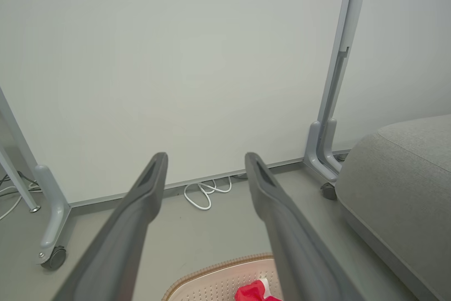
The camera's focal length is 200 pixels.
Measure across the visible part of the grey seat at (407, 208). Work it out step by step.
Real size ≈ 38.7 cm
Edges: (407, 121), (407, 286)
Size in pixels = 286 - 121 = 165 px
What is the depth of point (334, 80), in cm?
72.5
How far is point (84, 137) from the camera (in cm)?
60.2
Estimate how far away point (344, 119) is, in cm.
82.4
